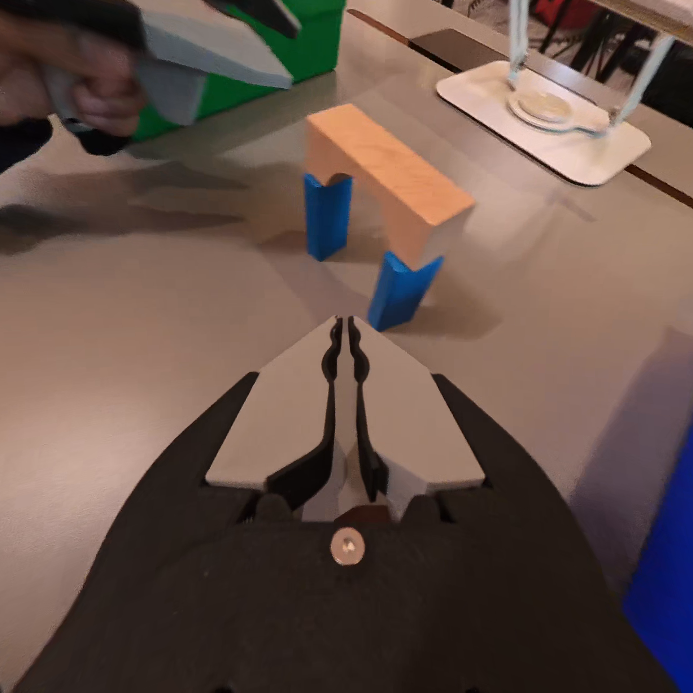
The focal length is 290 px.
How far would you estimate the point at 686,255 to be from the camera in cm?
26.4

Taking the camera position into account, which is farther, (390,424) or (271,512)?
(390,424)

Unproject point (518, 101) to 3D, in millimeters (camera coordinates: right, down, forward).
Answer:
(204, -290, 345)

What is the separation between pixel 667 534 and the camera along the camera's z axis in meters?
0.147

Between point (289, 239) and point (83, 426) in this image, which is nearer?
point (83, 426)

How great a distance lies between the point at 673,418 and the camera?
7.47 inches

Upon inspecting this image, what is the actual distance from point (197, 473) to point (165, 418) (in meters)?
0.117

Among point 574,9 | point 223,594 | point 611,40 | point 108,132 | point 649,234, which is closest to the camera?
point 223,594

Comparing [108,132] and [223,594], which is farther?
[108,132]

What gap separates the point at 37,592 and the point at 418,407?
18.1 centimetres

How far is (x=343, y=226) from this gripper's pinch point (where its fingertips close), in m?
0.092

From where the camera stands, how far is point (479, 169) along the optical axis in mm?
293

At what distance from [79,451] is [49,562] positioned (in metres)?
0.047

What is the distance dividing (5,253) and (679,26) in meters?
0.476

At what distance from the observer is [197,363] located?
0.579 feet

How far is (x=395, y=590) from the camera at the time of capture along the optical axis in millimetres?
45

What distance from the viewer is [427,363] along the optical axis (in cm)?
19.1

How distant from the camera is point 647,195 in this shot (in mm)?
300

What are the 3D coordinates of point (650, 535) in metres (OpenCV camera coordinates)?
(0.162, 0.101, 0.155)

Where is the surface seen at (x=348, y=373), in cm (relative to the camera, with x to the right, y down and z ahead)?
(0.1, 1.7, 18.3)

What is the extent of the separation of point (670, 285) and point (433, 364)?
23.1cm

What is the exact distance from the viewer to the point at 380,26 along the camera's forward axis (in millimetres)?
430

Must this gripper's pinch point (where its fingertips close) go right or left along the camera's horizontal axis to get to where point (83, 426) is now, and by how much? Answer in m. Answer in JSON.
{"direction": "left", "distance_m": 0.140}

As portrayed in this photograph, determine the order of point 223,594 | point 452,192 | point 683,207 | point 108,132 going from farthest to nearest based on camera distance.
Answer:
point 683,207 > point 108,132 > point 452,192 > point 223,594

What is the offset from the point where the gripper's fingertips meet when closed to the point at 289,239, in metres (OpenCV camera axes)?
(-0.044, -0.070, 0.075)

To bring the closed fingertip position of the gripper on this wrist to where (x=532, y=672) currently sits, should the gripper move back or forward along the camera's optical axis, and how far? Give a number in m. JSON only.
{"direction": "back", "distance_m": 0.115}

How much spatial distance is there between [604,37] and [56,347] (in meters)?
2.665
